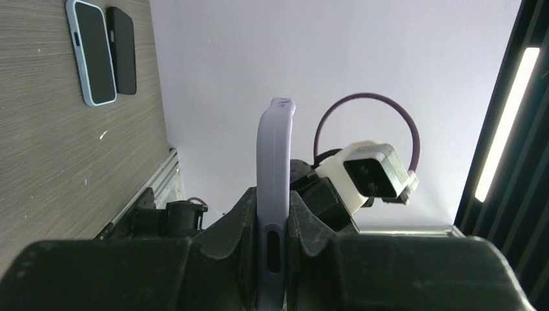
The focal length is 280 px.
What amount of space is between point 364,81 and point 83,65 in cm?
64.9

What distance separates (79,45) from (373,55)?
0.656m

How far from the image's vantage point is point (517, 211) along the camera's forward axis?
94.18 inches

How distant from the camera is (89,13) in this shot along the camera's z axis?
1.389 feet

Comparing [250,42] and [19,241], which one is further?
[250,42]

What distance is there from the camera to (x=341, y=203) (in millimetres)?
242

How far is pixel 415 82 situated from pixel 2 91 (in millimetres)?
849

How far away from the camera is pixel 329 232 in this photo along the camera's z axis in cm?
8.3

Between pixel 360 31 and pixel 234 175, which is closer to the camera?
pixel 360 31

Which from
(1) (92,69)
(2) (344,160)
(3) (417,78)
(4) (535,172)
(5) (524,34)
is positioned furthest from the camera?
(4) (535,172)

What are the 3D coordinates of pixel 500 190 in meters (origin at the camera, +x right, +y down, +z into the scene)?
(1.929, 0.295, 2.363)

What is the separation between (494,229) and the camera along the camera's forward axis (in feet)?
8.054

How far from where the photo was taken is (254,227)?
10.1 cm

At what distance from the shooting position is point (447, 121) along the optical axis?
824 millimetres

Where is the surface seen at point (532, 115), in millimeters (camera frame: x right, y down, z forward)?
(1923, -303, 2062)

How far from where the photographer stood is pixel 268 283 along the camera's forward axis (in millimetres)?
103

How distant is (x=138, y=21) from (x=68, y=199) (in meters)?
0.407

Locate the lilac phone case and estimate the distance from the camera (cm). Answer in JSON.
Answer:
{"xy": [273, 162], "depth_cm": 9.9}
